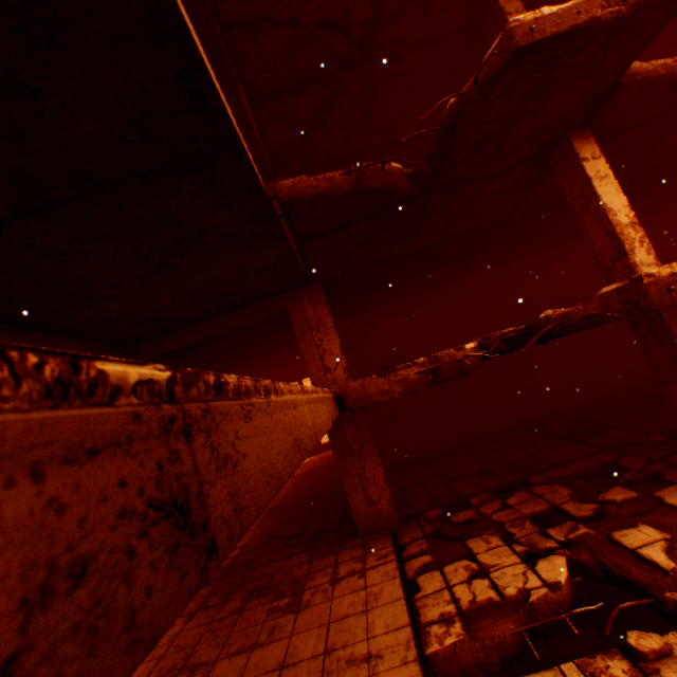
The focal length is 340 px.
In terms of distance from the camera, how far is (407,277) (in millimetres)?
10305

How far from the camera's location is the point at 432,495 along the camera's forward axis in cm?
811

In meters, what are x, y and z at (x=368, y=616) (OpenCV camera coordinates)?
(0.41, 3.74, 4.56)

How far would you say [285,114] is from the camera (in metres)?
6.95

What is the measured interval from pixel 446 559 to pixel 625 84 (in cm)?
753

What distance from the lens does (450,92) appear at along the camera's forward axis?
7.84 meters

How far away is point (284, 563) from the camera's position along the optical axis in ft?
23.4

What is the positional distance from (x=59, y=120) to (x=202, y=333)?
579 cm

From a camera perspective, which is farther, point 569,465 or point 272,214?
point 569,465

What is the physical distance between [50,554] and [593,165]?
7268 mm

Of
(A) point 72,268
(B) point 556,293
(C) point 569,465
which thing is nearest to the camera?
(A) point 72,268

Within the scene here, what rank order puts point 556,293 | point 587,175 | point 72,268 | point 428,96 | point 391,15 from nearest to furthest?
point 72,268
point 587,175
point 391,15
point 428,96
point 556,293

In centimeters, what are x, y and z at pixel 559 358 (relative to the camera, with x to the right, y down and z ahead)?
(810, 72, 1243)

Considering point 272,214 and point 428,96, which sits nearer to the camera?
point 272,214

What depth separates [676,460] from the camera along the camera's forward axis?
6.06m

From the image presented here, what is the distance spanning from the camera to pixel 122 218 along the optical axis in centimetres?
400

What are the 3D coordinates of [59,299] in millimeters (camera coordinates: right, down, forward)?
(-4307, -597, 5230)

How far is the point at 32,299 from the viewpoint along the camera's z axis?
197 inches

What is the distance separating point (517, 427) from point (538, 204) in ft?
24.2

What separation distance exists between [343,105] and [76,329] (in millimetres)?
7028

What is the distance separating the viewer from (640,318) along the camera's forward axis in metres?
5.24

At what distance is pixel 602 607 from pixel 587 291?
10086mm

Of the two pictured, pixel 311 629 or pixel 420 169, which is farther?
pixel 420 169
